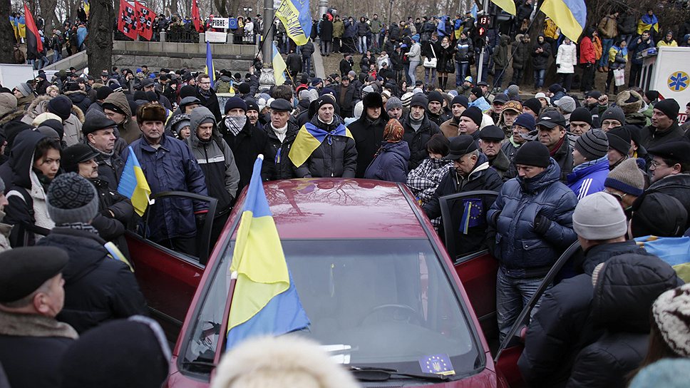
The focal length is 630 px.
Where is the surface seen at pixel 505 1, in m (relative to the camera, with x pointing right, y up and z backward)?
(3.32, 3.99, -13.02)

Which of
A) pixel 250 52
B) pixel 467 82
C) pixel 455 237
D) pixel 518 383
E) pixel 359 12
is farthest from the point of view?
pixel 359 12

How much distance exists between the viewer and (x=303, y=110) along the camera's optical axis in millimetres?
10656

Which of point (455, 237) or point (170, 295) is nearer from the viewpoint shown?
point (170, 295)

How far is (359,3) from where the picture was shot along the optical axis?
212 feet

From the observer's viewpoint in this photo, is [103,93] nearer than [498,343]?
No

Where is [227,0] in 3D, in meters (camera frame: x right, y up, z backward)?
(-9.16, 15.12, -49.00)

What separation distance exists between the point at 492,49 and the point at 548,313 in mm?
18877

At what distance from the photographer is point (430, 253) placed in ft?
11.8

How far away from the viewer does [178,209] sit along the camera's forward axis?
568cm

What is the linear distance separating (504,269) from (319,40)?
2578 centimetres

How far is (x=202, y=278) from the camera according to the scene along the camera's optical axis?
11.3 feet

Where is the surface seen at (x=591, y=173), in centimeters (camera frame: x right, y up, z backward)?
(205, 17, -521)

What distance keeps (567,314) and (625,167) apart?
1929 millimetres

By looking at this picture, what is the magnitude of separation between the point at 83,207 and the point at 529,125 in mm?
5058

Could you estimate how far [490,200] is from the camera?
17.3ft

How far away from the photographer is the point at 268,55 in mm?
18000

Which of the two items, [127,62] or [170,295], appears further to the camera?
[127,62]

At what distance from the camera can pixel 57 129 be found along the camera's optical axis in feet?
20.6

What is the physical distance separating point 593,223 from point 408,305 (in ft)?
3.52

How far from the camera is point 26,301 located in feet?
7.97

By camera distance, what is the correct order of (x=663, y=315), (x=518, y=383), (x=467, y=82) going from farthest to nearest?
(x=467, y=82)
(x=518, y=383)
(x=663, y=315)

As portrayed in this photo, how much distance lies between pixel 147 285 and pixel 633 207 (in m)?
3.57
